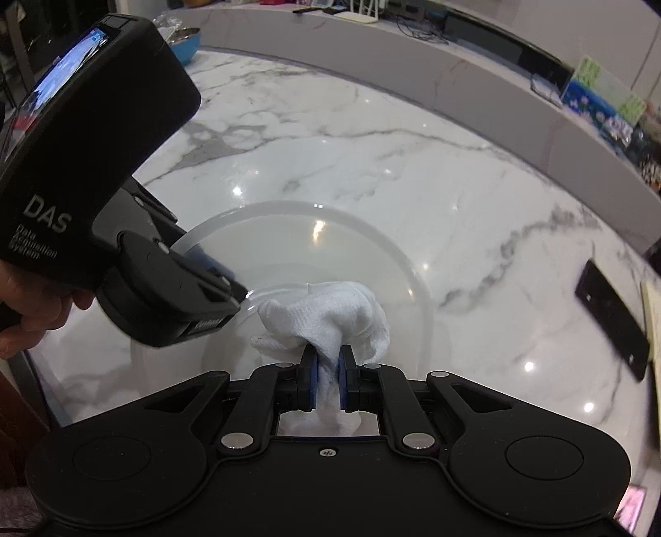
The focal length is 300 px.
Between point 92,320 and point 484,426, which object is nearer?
point 484,426

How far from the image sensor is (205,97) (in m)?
0.398

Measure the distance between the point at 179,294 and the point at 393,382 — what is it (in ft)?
0.261

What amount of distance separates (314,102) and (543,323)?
409mm

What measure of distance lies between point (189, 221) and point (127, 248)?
20.0cm

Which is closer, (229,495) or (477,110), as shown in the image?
(229,495)

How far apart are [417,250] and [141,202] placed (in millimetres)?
228

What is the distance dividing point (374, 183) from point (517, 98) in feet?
3.791

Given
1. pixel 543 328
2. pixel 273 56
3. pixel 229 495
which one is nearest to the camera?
pixel 229 495

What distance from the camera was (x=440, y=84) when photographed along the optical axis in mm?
1102

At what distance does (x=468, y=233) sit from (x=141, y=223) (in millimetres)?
289

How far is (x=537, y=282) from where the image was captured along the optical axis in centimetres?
27.3

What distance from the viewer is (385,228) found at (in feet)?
0.939

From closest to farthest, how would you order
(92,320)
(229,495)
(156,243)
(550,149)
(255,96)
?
1. (229,495)
2. (156,243)
3. (92,320)
4. (255,96)
5. (550,149)

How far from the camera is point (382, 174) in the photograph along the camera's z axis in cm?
32.6

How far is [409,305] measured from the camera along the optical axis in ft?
0.810

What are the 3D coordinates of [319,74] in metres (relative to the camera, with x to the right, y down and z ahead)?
(-0.015, -0.356, 0.459)

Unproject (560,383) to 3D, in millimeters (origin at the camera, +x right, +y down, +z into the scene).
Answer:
(218, 99, 218)

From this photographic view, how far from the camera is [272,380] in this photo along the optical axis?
0.292 ft

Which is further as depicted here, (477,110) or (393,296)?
(477,110)

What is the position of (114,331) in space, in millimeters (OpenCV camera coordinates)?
(-177, 44, 210)

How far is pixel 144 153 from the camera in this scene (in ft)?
0.216

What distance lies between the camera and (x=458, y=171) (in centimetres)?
34.8
